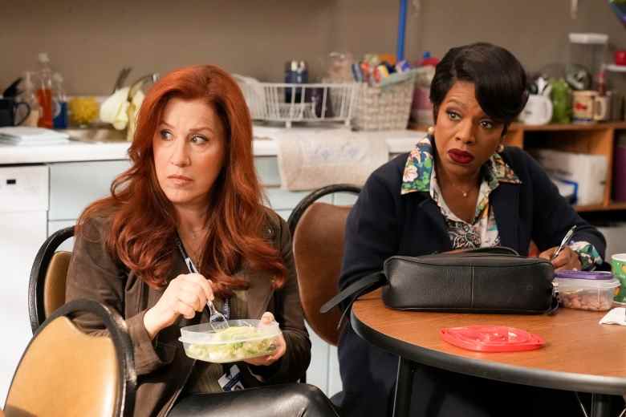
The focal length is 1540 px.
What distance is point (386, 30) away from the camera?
6229 mm

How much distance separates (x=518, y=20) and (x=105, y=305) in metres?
4.86

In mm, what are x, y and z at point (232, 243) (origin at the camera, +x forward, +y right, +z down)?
(2809, -147, 64)

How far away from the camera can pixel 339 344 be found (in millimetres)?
3361

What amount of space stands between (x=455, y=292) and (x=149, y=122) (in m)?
0.62

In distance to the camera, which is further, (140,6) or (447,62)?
(140,6)

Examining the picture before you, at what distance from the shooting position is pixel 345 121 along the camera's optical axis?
551 cm

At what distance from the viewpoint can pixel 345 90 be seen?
5479mm

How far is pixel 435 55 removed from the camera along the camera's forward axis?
639 centimetres

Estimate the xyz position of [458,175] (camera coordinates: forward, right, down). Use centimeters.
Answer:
(340, 32, -7)

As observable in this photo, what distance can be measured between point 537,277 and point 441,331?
0.31 metres

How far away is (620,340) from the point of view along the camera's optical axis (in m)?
2.55

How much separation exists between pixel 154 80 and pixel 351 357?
6.85ft

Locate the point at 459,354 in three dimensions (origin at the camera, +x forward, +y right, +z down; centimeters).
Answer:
(237, 23, 22)

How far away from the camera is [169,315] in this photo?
2.43 metres

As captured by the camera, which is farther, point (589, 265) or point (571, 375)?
point (589, 265)

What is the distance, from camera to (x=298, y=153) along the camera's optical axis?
4891 millimetres

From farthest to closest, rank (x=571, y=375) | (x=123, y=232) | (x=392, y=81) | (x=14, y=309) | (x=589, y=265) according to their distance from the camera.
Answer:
(x=392, y=81)
(x=14, y=309)
(x=589, y=265)
(x=123, y=232)
(x=571, y=375)

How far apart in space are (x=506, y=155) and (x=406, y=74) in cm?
186

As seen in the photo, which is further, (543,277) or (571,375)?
(543,277)

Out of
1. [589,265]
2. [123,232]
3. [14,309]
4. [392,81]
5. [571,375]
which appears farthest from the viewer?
[392,81]

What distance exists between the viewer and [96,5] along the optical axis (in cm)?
544

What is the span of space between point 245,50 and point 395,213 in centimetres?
267
